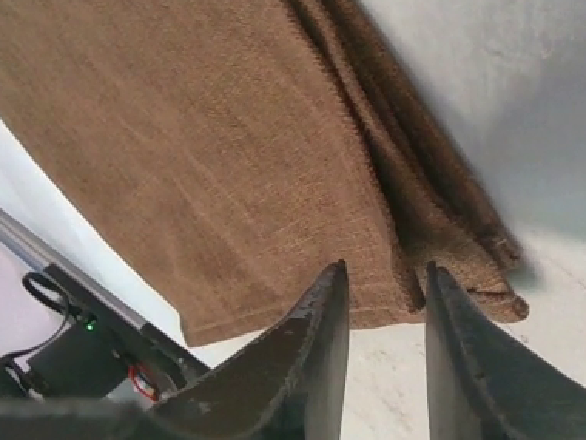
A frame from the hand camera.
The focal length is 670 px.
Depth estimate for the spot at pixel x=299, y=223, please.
Depth: 0.206 m.

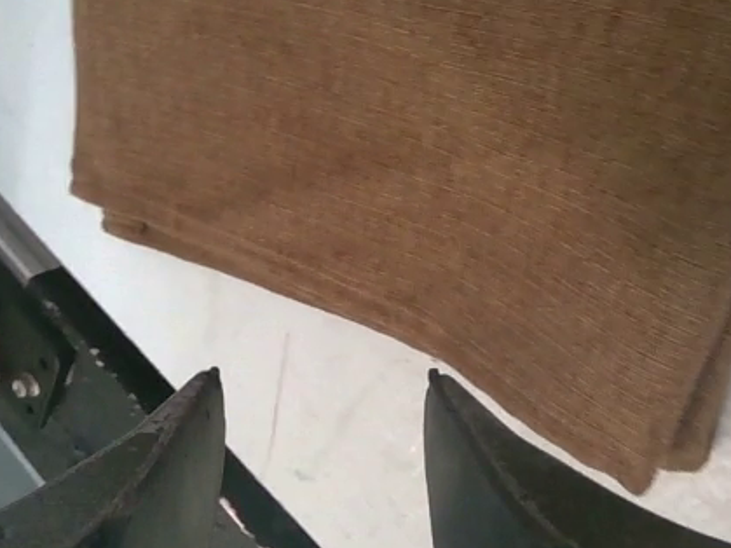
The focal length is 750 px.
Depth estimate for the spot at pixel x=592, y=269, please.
Depth: 0.194 m.

